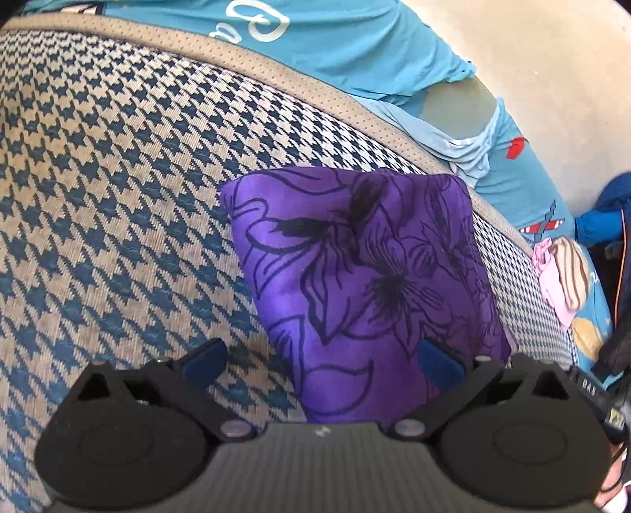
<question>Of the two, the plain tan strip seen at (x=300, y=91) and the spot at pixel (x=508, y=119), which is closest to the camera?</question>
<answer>the plain tan strip seen at (x=300, y=91)</answer>
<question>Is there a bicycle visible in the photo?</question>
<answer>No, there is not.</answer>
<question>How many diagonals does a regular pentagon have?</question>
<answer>Five diagonals</answer>
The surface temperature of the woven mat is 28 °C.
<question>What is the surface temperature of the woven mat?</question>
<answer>28 °C</answer>
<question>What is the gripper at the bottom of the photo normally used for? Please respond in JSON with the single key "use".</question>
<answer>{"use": "grasping and holding objects"}</answer>
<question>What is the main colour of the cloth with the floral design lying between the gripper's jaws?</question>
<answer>The cloth is purple.</answer>
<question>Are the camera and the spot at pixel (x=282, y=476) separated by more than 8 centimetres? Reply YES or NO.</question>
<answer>NO</answer>
